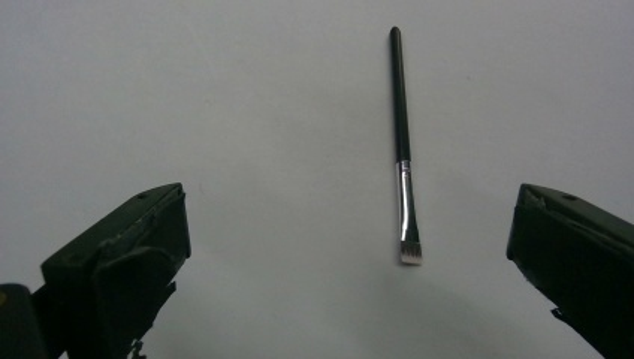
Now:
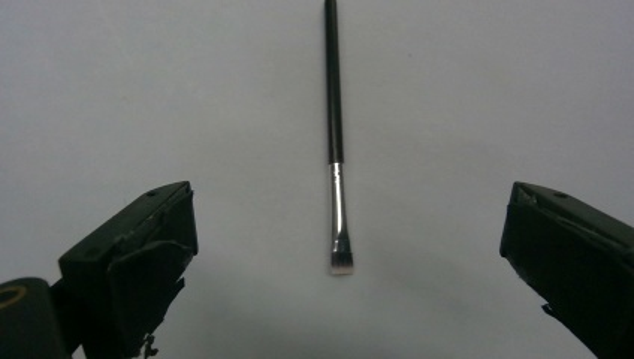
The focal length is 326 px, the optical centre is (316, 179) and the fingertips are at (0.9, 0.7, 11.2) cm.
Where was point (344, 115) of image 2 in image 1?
[410, 122]
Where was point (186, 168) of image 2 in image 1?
[259, 161]
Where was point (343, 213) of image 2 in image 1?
[410, 206]
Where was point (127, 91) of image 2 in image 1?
[210, 96]
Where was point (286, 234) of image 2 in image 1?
[354, 223]
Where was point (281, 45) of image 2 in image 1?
[351, 65]
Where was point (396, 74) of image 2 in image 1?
[457, 92]
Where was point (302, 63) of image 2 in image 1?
[370, 80]
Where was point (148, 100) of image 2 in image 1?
[228, 104]
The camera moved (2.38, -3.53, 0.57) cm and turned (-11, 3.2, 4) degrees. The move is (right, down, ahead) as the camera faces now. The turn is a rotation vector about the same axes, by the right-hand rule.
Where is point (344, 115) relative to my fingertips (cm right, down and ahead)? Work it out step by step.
In image 1: (410, 122)
Lens distortion: small
With the camera's turn undone = (410, 122) rotated by (11, -3.2, -4) degrees = (389, 50)
Disparity in y = 50 − 115 = -65 px
Pixels from centre = 50 − 179 = -129 px
Depth = (focal length × move down − pixels from centre × move ahead) ÷ disparity = (326 × (-3.53) − (-129) × 0.57) ÷ (-65) = (-1150.78 − (-73.53)) ÷ (-65) = -1077.25 ÷ (-65) = 16.6 cm
Right of the camera = (x − centre x) × depth ÷ focal length = (344 − 316) × 16.6 ÷ 326 = 1.4 cm
Down from the camera = (y − centre y) × depth ÷ focal length = (115 − 179) × 16.6 ÷ 326 = -3.3 cm
Offset = (right, down, depth) − fingertips = (1.4, -3.3, 16.6) − (0.9, 0.7, 11.2) = (0.5, -4.0, 5.4) cm
Between the fingers? no
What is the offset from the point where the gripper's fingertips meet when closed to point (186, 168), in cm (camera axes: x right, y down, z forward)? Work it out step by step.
In image 1: (259, 161)
Lens distortion: small
With the camera's turn undone = (259, 161) rotated by (11, -3.2, -4) degrees = (235, 101)
Disparity in y = 101 − 168 = -67 px
Pixels from centre = 101 − 179 = -78 px
Depth = (focal length × move down − pixels from centre × move ahead) ÷ disparity = (326 × (-3.53) − (-78) × 0.57) ÷ (-67) = (-1150.78 − (-44.46)) ÷ (-67) = -1106.32 ÷ (-67) = 16.5 cm
Right of the camera = (x − centre x) × depth ÷ focal length = (186 − 316) × 16.5 ÷ 326 = -6.6 cm
Down from the camera = (y − centre y) × depth ÷ focal length = (168 − 179) × 16.5 ÷ 326 = -0.6 cm
Offset = (right, down, depth) − fingertips = (-6.6, -0.6, 16.5) − (0.9, 0.7, 11.2) = (-7.5, -1.3, 5.3) cm
Between the fingers? no
